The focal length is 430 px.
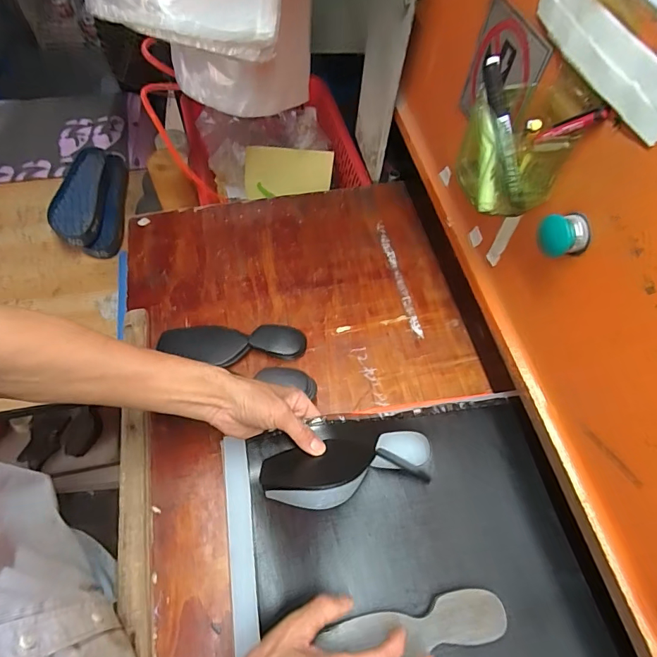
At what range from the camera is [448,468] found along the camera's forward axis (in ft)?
1.65

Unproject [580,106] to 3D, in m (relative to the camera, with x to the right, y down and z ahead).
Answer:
(0.212, -0.186, 0.361)

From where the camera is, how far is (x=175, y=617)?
18.22 inches

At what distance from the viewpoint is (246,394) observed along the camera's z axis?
437 millimetres

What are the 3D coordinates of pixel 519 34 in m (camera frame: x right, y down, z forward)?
(0.190, -0.292, 0.426)

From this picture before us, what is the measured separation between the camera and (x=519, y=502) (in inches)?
19.56

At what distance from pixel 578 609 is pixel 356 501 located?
0.25 metres

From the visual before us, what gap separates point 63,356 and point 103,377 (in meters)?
0.04

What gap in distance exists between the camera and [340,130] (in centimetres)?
102.2

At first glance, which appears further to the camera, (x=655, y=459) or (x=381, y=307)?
(x=381, y=307)

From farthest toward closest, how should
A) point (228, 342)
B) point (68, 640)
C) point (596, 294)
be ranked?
1. point (228, 342)
2. point (596, 294)
3. point (68, 640)

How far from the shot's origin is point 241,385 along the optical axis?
0.44 meters

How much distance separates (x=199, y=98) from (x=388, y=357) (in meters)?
0.44

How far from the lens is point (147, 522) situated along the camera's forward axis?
1.627ft

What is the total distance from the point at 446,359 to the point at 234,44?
48.2 cm

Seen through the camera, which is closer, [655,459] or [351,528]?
[655,459]

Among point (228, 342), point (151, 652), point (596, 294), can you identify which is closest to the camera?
point (596, 294)

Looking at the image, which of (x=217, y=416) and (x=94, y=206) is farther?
(x=94, y=206)

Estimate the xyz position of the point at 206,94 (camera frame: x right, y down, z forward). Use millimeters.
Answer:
(-163, -312, 572)

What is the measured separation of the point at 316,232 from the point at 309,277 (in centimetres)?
10.7

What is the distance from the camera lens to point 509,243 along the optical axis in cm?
50.0

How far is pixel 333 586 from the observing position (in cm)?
44.0

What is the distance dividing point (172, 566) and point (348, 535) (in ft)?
0.67
